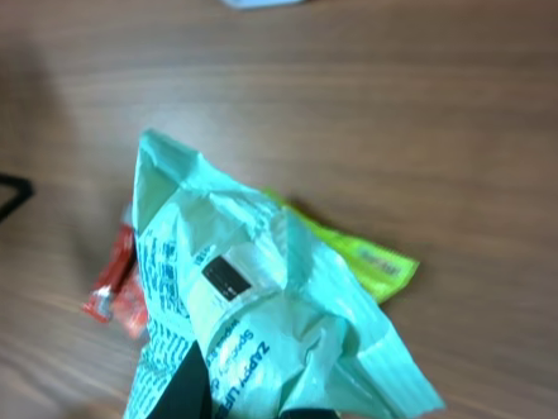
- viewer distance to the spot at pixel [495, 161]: 34 centimeters
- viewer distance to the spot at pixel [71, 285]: 48 centimeters
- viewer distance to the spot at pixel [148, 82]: 46 centimeters
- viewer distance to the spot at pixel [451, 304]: 34 centimeters
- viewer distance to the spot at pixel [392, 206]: 36 centimeters
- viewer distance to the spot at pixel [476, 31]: 35 centimeters
